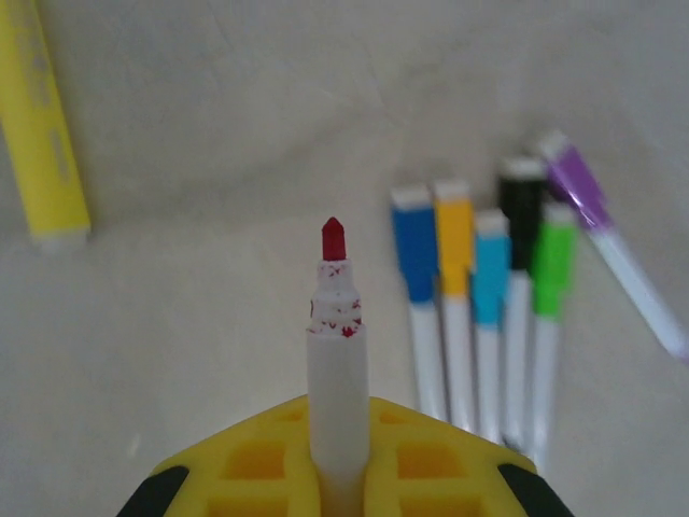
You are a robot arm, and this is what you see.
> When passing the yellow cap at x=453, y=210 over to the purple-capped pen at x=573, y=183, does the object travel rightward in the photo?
Yes.
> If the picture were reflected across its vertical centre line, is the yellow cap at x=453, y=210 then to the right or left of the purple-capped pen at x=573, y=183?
Right.
